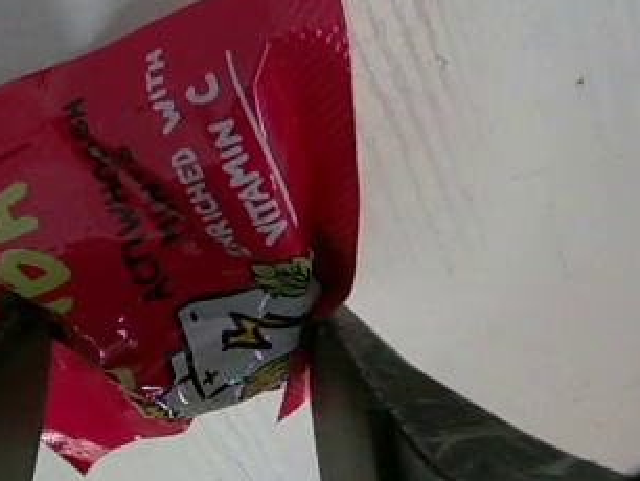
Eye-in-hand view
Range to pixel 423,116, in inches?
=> 5.5 inches
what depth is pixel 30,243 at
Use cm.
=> 11.5 centimetres
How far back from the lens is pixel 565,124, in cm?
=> 14.9 centimetres
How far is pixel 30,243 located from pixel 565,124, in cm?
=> 9.3 centimetres
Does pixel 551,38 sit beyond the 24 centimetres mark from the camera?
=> no
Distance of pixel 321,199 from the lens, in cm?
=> 12.4 centimetres
